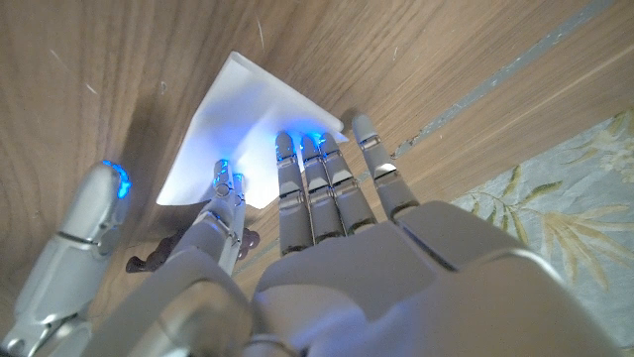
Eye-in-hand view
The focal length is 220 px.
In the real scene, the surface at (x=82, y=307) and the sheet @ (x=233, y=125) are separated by 11 centimeters, point to point.
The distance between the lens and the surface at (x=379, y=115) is 19 centimeters.
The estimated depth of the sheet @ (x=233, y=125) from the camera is 15 centimeters.
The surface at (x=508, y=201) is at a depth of 36 centimeters.
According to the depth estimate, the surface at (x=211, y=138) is 16 centimeters from the camera.
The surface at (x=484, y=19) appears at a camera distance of 14 centimeters.
